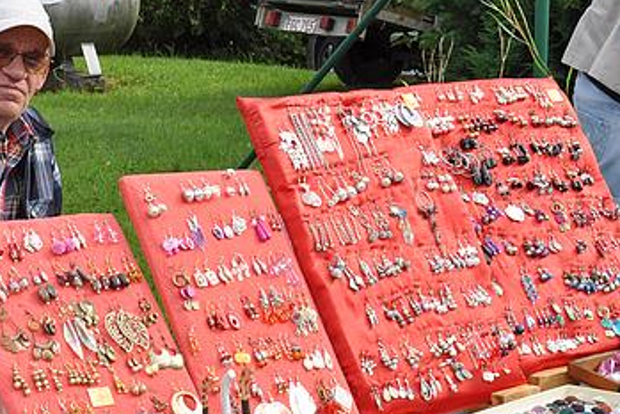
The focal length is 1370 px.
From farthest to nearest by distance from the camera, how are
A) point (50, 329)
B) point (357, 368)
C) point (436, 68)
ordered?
point (436, 68)
point (357, 368)
point (50, 329)

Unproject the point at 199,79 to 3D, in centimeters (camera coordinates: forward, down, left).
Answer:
(1341, -124, 107)

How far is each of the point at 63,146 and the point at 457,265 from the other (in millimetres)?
6549

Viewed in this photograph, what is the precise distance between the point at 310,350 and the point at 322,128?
0.46 metres

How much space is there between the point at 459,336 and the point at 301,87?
1039 cm

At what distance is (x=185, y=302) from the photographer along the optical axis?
2123 millimetres

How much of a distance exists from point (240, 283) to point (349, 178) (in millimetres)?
370

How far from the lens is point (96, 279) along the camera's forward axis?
207 cm

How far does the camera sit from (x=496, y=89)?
9.49 ft

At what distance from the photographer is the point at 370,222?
8.13ft

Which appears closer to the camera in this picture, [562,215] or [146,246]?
[146,246]

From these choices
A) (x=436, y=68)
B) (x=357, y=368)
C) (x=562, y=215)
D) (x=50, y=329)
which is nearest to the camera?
(x=50, y=329)

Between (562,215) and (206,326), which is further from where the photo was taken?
(562,215)

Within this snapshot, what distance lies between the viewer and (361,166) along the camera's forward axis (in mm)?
2525

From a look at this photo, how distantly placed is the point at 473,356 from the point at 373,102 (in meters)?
0.53

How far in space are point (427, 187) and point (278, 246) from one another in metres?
0.43

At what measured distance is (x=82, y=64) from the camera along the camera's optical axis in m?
13.4

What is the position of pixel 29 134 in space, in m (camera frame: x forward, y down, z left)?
(2.64, -0.14, 0.54)

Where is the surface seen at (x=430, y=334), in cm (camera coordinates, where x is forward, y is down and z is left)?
(245, 23, -22)

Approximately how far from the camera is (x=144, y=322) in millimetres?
2074

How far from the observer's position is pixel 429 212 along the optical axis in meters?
2.59

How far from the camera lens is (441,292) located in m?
2.52

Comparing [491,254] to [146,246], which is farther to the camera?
[491,254]
